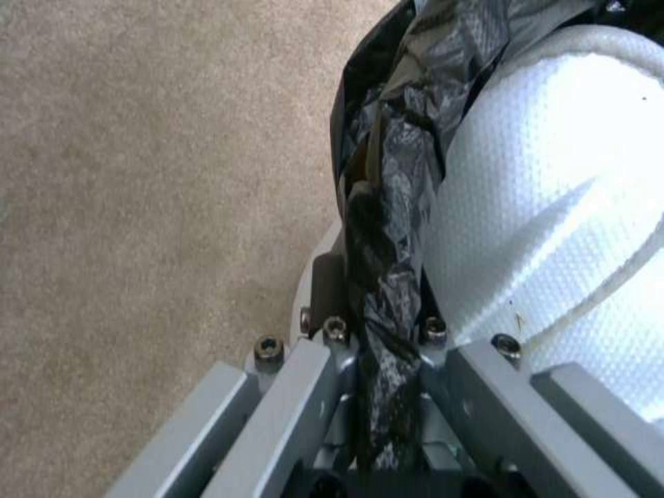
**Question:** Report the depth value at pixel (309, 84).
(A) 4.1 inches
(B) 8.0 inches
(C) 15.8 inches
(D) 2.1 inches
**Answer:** C

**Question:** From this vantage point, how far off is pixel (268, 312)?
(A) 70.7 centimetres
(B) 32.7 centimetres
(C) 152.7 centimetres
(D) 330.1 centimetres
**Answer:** B

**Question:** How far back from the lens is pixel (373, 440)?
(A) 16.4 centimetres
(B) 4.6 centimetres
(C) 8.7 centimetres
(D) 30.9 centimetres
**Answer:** C

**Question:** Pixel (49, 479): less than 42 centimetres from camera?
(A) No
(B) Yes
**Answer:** B

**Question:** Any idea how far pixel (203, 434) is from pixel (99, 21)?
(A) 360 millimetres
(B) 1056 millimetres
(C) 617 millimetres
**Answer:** A

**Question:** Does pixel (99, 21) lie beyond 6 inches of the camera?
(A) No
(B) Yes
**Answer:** B

